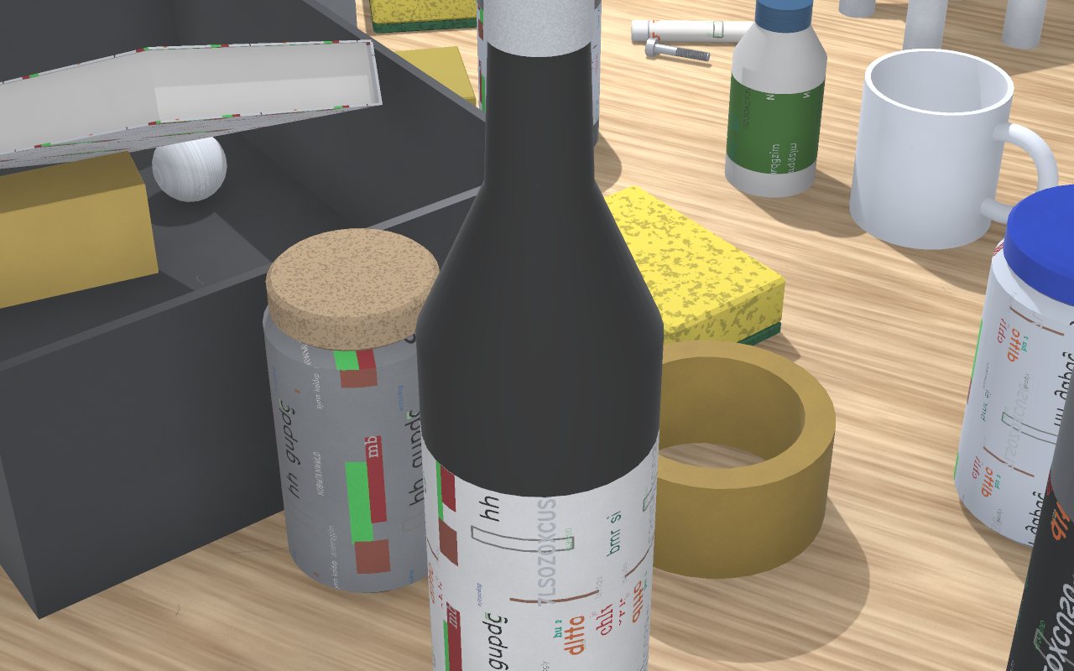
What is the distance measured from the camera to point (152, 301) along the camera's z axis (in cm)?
86.6

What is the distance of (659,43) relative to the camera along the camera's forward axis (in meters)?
1.113

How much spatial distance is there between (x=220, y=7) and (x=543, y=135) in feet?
1.784

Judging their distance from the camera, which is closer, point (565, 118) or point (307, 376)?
point (565, 118)

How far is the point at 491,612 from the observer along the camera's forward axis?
55.0 centimetres

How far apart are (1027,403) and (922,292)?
204mm

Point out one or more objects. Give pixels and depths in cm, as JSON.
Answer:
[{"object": "marker", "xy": [690, 30], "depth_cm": 110.5}]

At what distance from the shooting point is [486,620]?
553 millimetres

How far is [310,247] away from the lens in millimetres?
657

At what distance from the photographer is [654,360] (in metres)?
0.515

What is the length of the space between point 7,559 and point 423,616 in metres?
0.170

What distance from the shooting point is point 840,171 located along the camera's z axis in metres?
0.977

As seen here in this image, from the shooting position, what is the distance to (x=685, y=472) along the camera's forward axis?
686 millimetres

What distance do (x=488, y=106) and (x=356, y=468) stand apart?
0.216 metres

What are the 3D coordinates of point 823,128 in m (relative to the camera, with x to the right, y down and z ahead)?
(0.169, -0.122, 1.019)

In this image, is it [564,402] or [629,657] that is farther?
[629,657]

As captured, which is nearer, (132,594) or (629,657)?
(629,657)

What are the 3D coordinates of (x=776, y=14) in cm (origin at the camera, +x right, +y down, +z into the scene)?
(12.5, -16.8, 90.3)
